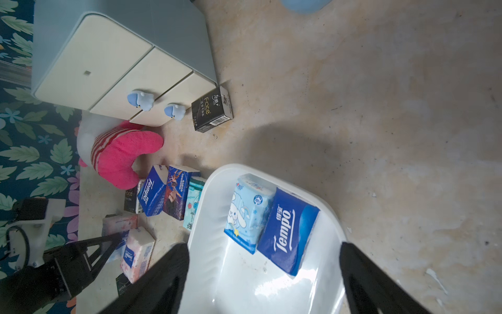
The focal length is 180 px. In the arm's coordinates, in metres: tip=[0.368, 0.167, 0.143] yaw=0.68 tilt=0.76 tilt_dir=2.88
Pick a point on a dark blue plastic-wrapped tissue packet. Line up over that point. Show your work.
Dark blue plastic-wrapped tissue packet: at (293, 215)
Where the gripper would land: (304, 218)
Gap right in the picture ≈ -0.010 m
Gap up in the picture ≈ 0.002 m
Picture right, in the arm's axes = (cos(yaw), sin(yaw)) = (cos(0.68), sin(0.68)) = (0.778, 0.629)
Picture up, in the arm's axes = (-sin(yaw), cos(yaw)) = (-0.629, 0.778)
Move = gap right × picture right + gap up × picture up = -0.010 × (0.778, 0.629) + 0.002 × (-0.629, 0.778) = (-0.009, -0.005) m
Goal = tip + move = (0.368, 0.167) + (-0.009, -0.005) = (0.359, 0.162) m
Distance to move = √((-0.009)² + (-0.005)²) = 0.010 m
Lined up to begin with (within 0.02 m)? 0.010 < 0.02, so yes
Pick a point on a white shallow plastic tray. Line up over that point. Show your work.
White shallow plastic tray: at (236, 282)
Where the gripper would land: (304, 218)
Gap right in the picture ≈ -0.109 m
Gap up in the picture ≈ -0.102 m
Picture right, in the arm's axes = (cos(yaw), sin(yaw)) = (cos(0.68), sin(0.68)) = (0.778, 0.629)
Picture up, in the arm's axes = (-sin(yaw), cos(yaw)) = (-0.629, 0.778)
Move = gap right × picture right + gap up × picture up = -0.109 × (0.778, 0.629) + (-0.102) × (-0.629, 0.778) = (-0.021, -0.148) m
Goal = tip + move = (0.368, 0.167) + (-0.021, -0.148) = (0.347, 0.019) m
Distance to move = √((-0.021)² + (-0.148)²) = 0.149 m
Lined up to begin with (within 0.02 m)? 0.149 ≥ 0.02, so no
